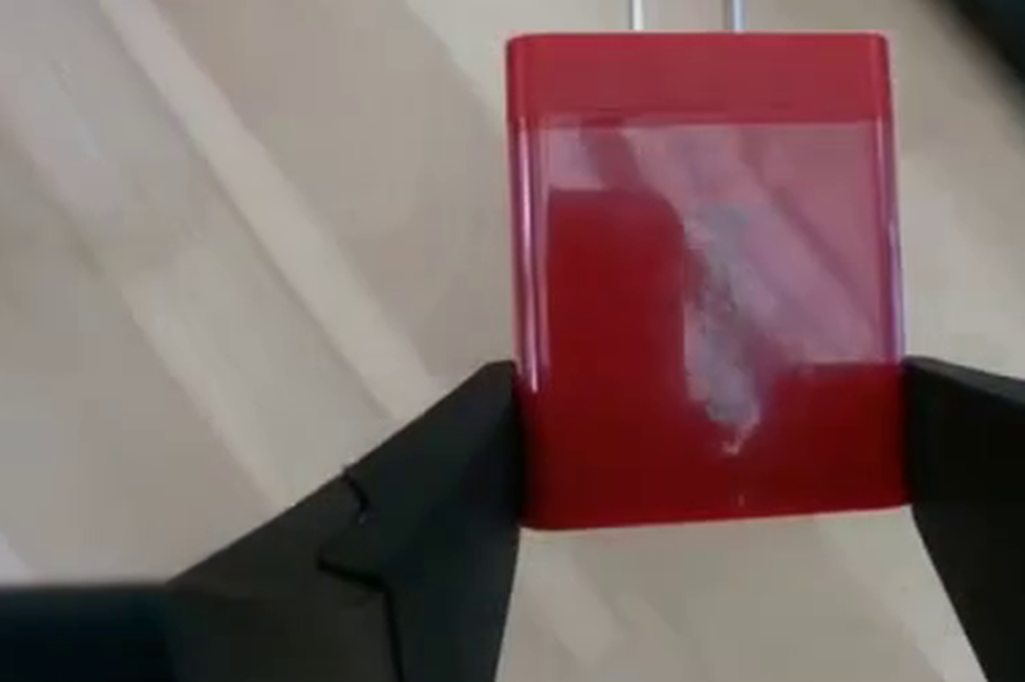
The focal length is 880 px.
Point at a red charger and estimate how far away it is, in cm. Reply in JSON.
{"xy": [699, 139], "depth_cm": 9.7}
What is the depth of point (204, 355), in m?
0.20
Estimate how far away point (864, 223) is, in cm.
9.9
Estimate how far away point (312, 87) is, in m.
0.21
